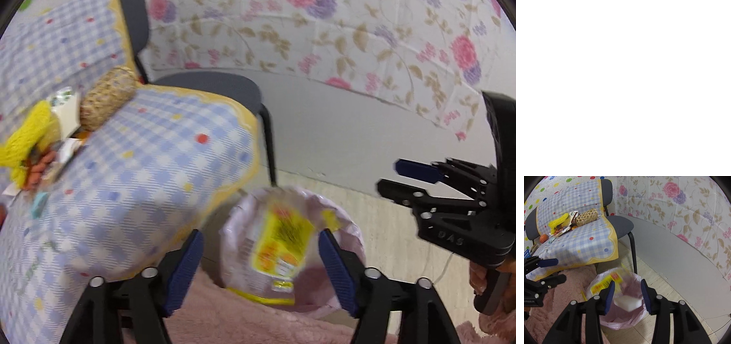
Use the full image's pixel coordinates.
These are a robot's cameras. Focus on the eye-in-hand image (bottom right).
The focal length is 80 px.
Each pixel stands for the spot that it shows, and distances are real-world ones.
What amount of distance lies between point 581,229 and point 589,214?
130mm

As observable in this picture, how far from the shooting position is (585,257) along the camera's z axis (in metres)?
0.254

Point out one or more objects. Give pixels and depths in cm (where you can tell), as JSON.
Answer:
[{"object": "white block", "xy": [628, 303], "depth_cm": 33.2}, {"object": "pale pink bag", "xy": [622, 317], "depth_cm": 31.8}, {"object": "orange ball", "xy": [543, 238]}, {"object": "grey chair", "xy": [623, 226], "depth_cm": 29.7}]

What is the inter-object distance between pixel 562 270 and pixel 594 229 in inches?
8.67

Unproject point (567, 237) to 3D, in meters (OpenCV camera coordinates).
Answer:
(-0.265, -0.113, 0.265)

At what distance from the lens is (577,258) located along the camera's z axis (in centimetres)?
24.3

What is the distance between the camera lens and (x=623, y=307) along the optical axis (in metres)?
0.331

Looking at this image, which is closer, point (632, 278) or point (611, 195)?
point (632, 278)

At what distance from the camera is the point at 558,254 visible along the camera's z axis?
0.211 m

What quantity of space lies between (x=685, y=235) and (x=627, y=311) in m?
0.493

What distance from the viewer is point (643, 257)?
30.50 inches

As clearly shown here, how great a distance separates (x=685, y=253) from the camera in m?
0.379

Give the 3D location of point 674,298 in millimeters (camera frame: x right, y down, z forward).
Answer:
(386, 293, 527)

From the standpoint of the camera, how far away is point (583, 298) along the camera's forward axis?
9.42 inches

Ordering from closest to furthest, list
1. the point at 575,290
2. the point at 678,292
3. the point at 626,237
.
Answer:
the point at 575,290
the point at 678,292
the point at 626,237

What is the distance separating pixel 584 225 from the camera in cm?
37.1

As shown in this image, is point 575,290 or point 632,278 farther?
point 632,278

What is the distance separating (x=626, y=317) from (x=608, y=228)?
403 mm
